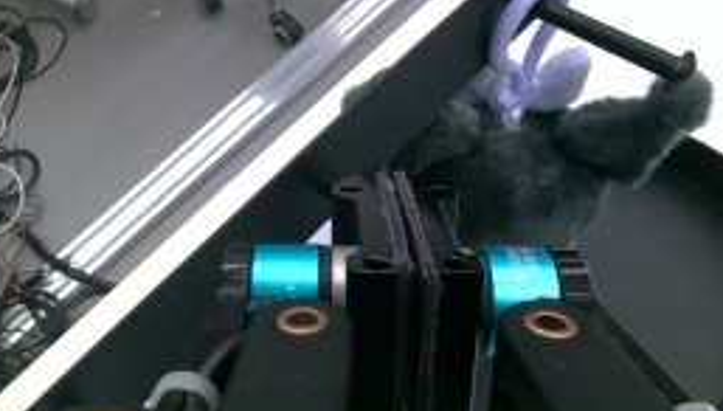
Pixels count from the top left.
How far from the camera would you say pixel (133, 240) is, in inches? 42.6
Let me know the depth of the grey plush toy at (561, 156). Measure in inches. 7.4
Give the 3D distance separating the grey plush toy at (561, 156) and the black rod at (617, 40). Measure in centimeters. 5.9
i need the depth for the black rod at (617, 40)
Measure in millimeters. 132
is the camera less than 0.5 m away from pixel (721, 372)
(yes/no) Yes
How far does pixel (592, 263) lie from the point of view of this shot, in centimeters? 30.3
